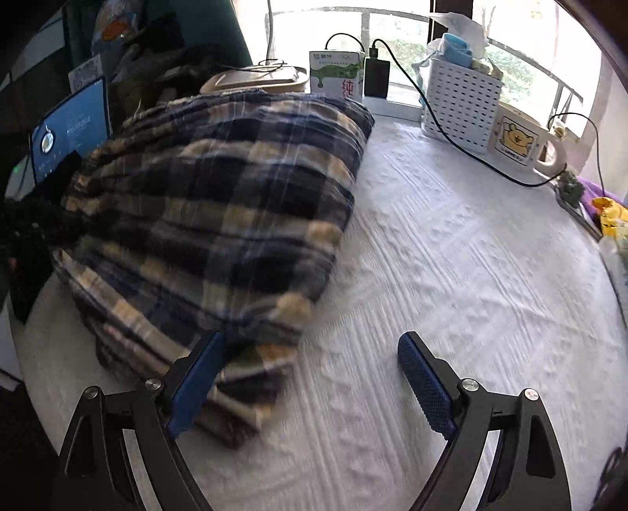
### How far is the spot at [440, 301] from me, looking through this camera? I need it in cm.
Around 12.6 centimeters.

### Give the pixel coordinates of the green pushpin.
I don't see a green pushpin.

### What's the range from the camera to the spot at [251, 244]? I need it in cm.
Around 11.5 centimeters.

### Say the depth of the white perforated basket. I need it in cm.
Depth: 19.7 centimeters.

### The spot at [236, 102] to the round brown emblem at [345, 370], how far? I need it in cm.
I don't see the round brown emblem anywhere in the frame.

